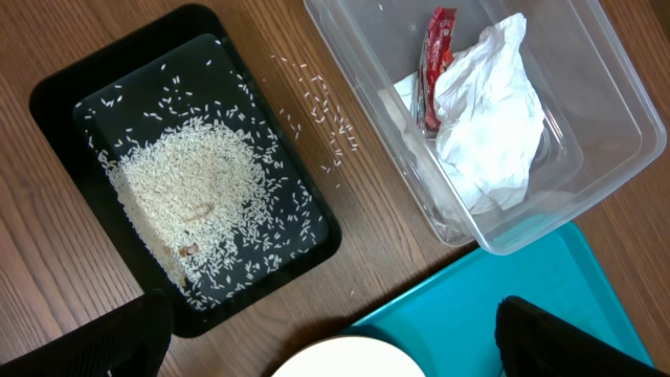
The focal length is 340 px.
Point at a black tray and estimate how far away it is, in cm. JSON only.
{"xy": [178, 41], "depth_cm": 33.7}
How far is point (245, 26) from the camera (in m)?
0.351
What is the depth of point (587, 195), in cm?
27.8
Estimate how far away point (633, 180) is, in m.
0.393
